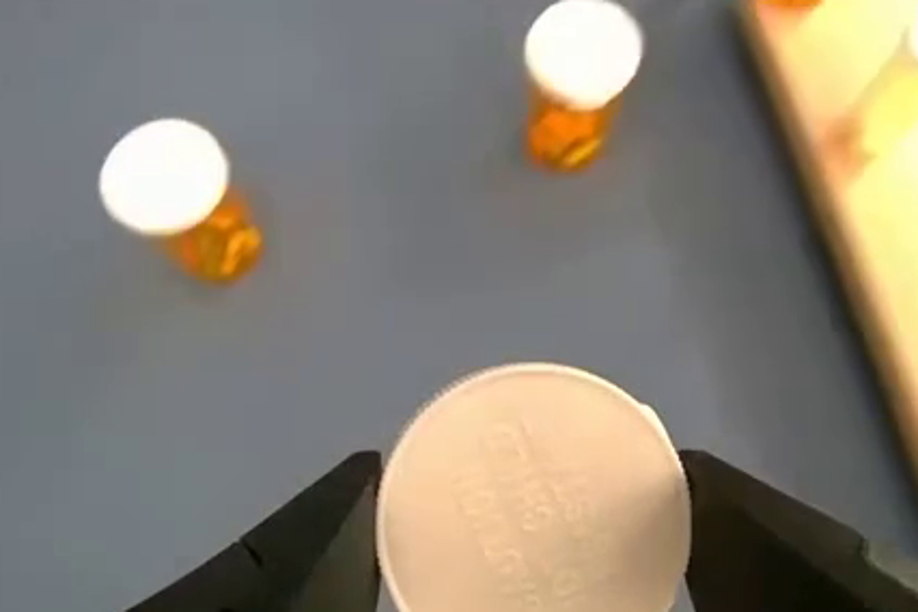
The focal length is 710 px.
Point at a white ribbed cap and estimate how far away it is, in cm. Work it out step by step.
Location: (167, 169)
Edges: (119, 222), (208, 132)
Span in pixels = √((208 - 119)² + (222 - 132)²) = 127 px
Actual span ≈ 4.7 cm
Distance = focal length · actual span / span in pixels = 710 · 4.7 / 127 = 26.3 cm
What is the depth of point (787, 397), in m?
0.306
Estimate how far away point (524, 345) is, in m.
0.312
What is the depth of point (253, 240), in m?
0.313
